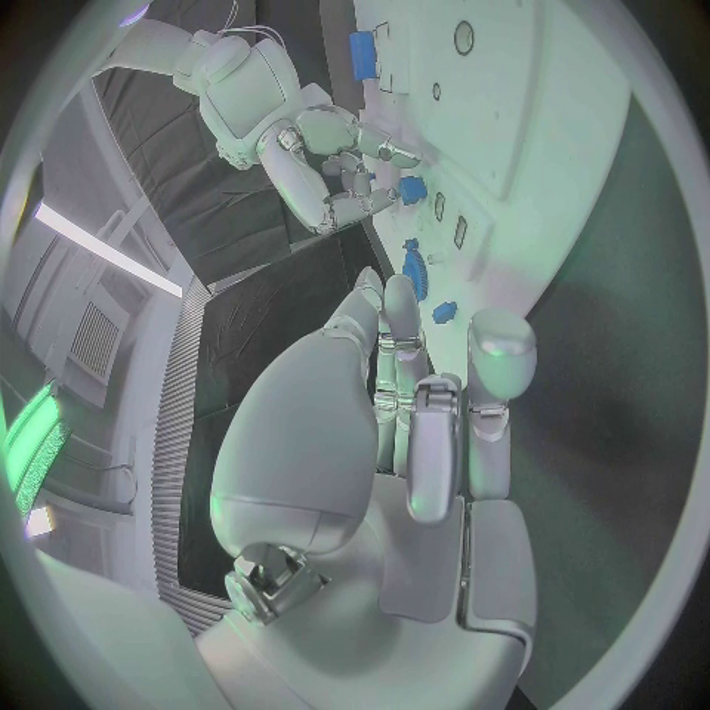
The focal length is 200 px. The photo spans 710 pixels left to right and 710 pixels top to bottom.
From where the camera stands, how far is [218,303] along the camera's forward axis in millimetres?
1263

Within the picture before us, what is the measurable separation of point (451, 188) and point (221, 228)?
1.411 m

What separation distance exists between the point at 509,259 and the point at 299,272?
1220mm

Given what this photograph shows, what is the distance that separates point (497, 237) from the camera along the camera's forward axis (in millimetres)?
113

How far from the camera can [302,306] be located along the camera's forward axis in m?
1.068

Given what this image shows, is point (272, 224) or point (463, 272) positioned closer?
point (463, 272)

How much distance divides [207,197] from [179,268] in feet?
3.967

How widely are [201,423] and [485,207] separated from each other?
1.341m

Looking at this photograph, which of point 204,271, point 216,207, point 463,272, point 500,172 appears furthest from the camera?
point 204,271

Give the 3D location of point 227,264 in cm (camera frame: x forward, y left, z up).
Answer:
(121.1, 91.8, 52.7)

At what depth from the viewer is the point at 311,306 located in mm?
1057

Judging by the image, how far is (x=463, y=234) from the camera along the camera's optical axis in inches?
5.58

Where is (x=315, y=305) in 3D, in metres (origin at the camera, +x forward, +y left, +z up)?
(1.054, 0.214, 0.217)

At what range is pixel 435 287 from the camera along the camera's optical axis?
0.233 metres

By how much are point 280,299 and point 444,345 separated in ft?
3.525

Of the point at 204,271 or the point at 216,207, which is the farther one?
the point at 204,271

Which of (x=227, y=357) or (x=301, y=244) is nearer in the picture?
(x=227, y=357)

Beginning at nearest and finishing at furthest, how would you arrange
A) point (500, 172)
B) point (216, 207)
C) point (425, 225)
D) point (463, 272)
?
1. point (500, 172)
2. point (463, 272)
3. point (425, 225)
4. point (216, 207)

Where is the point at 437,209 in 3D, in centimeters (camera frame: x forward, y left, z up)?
(17.0, -8.1, 11.7)

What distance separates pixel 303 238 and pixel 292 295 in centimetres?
40.5

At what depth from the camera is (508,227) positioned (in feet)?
0.330

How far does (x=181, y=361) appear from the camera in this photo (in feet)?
4.319

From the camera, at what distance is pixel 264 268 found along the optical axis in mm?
1282
